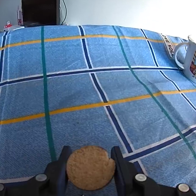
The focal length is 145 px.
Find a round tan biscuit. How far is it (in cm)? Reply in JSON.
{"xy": [89, 170], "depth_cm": 9.0}
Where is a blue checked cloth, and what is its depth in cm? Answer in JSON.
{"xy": [72, 93], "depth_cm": 20.0}
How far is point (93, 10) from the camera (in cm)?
108.6
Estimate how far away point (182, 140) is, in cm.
15.5
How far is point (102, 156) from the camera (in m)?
0.097
